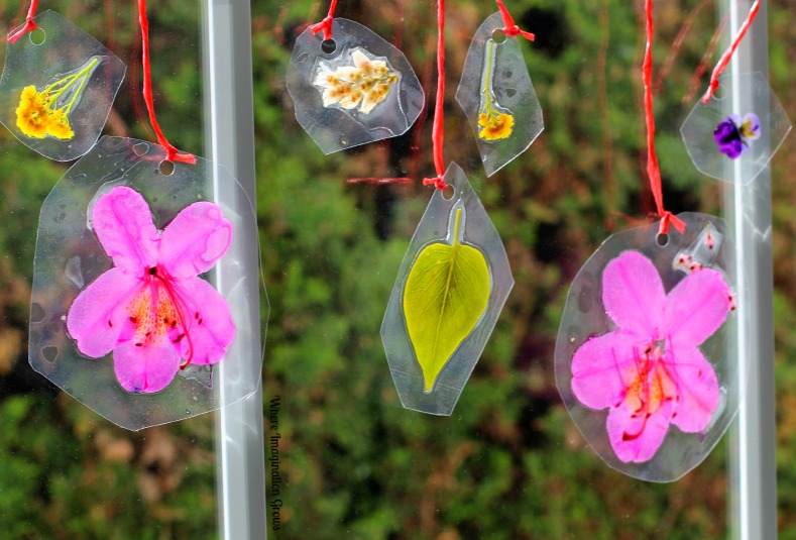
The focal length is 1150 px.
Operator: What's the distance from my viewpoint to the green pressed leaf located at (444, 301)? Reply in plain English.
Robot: In this image, the depth of the green pressed leaf located at (444, 301) is roughly 41.0 centimeters.
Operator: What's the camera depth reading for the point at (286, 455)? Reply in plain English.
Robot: In camera coordinates, the point at (286, 455) has a depth of 41.8 centimeters.
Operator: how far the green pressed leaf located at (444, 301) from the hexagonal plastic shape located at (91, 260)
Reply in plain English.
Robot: The green pressed leaf located at (444, 301) and the hexagonal plastic shape located at (91, 260) sit about 12.3 centimeters from each other.
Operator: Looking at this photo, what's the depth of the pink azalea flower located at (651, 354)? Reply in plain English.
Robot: The pink azalea flower located at (651, 354) appears at a camera distance of 42.4 centimeters.
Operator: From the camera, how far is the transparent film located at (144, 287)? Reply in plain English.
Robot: In this image, the depth of the transparent film located at (144, 287) is roughly 39.3 centimeters.
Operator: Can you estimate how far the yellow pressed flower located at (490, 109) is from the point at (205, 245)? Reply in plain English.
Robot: The 3D distance between the point at (205, 245) and the yellow pressed flower located at (490, 109) comes to 11.4 centimeters.
